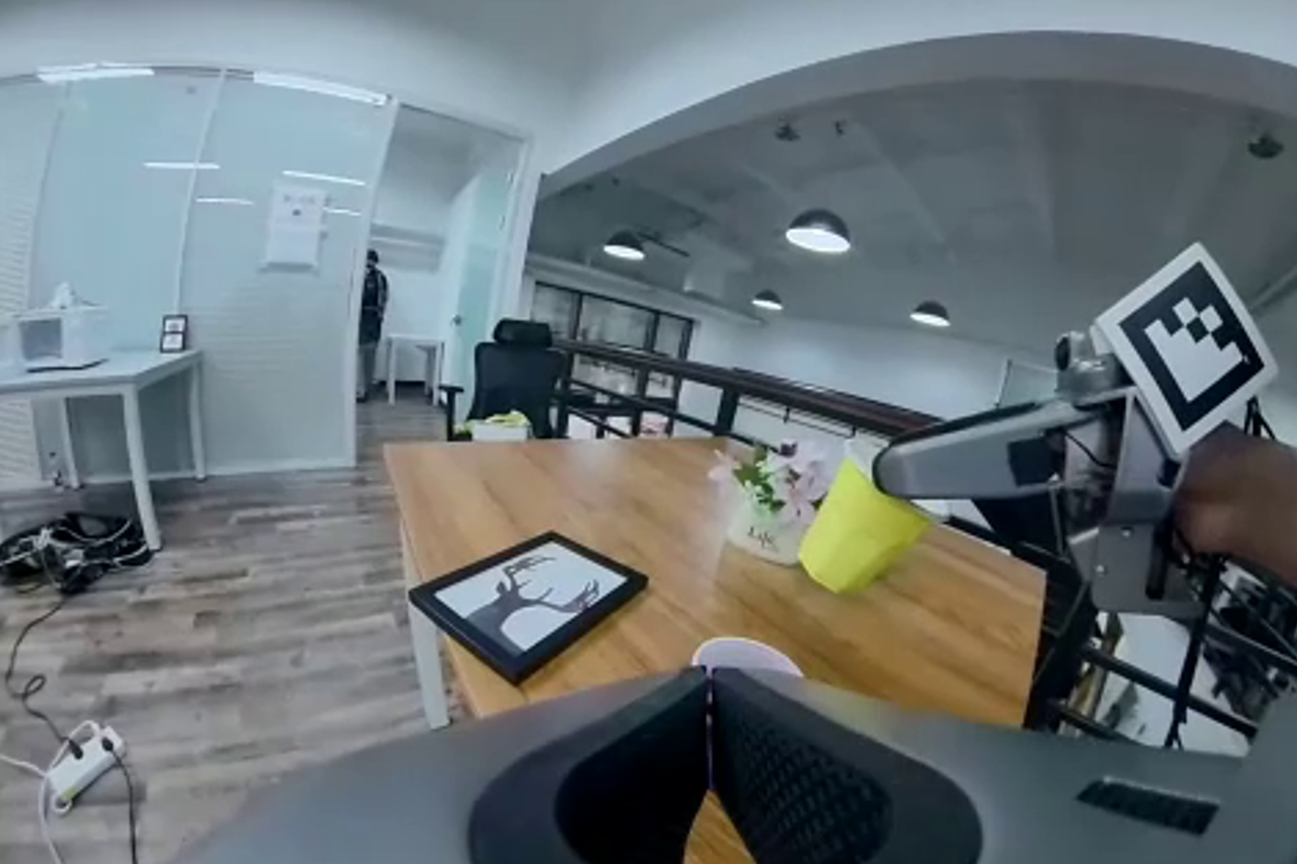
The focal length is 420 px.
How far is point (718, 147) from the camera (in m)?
3.611
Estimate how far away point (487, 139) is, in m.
2.352
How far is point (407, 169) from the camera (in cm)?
291.0
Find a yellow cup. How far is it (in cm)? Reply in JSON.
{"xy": [865, 528], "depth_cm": 21.7}
